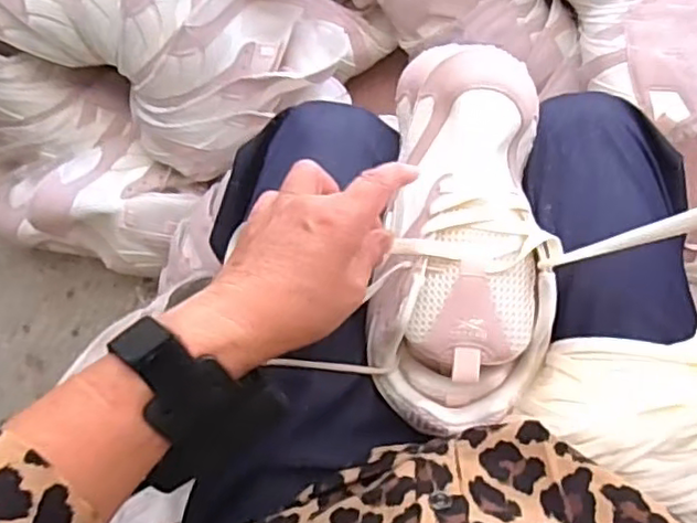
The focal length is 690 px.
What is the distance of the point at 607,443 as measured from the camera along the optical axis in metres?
0.374

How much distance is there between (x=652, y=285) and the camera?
40.7cm

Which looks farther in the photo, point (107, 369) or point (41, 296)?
point (41, 296)

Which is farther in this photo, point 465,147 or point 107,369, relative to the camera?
point 465,147

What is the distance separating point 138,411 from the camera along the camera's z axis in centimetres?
30.0

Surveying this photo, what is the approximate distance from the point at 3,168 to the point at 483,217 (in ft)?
2.264

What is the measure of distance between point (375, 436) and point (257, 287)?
0.525 feet

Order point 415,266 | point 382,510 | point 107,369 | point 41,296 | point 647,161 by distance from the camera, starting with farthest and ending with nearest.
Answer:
point 41,296, point 647,161, point 415,266, point 382,510, point 107,369

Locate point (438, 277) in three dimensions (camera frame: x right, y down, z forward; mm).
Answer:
(55, 10, 409)

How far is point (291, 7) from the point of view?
701mm

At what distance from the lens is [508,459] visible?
0.361 m

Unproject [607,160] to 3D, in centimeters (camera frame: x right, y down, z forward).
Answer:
(17.2, -6.7, 43.4)

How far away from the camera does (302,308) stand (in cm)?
32.9

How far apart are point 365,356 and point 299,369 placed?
44mm

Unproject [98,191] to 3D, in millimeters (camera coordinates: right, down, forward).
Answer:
(-259, -75, 785)

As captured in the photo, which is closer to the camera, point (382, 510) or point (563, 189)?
point (382, 510)

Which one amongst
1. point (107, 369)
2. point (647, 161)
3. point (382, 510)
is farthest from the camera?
point (647, 161)

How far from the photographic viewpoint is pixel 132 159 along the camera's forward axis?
0.808 meters

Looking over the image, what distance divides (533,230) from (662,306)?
9.5 cm

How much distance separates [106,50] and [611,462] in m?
0.631

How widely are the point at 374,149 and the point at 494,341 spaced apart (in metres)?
0.157

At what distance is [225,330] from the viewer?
0.314 m

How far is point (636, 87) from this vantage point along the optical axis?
641mm
